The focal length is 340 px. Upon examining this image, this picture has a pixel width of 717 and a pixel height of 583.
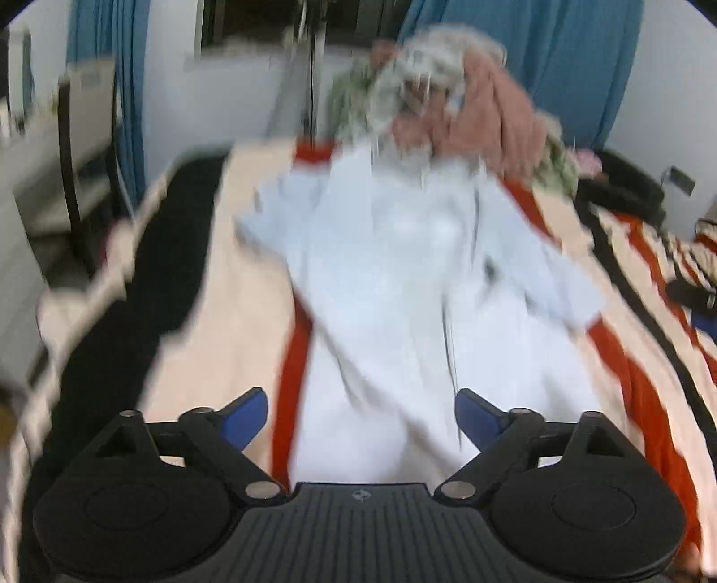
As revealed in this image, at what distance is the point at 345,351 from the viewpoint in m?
0.28

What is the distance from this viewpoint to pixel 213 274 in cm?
31.5

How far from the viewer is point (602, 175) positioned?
4.469 ft

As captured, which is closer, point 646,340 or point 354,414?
point 354,414

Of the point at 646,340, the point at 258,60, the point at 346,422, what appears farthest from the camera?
the point at 258,60

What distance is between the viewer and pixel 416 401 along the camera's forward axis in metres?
0.25

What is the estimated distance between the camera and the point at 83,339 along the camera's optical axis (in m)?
0.21

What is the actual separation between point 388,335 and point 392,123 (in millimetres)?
1043

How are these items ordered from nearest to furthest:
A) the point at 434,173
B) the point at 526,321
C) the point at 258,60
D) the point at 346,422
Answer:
the point at 346,422, the point at 526,321, the point at 434,173, the point at 258,60

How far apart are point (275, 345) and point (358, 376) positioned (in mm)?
74

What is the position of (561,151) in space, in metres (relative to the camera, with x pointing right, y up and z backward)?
(0.869, 0.698, -1.136)

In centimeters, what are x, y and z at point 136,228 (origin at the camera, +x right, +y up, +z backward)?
(-27.0, 10.1, -32.5)

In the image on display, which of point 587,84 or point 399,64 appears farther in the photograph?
point 587,84

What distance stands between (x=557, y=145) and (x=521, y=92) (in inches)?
11.16

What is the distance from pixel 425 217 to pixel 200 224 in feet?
0.99

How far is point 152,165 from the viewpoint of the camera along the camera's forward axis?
4.603 ft

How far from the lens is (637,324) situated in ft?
1.39

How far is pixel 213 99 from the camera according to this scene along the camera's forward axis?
125.6 cm

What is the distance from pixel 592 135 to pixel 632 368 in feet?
6.46

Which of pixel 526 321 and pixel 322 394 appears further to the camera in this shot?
pixel 526 321

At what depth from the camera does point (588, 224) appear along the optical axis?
60.6 cm

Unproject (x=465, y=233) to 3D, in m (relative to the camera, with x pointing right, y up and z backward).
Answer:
(0.146, 0.110, -0.445)

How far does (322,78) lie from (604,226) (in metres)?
1.28
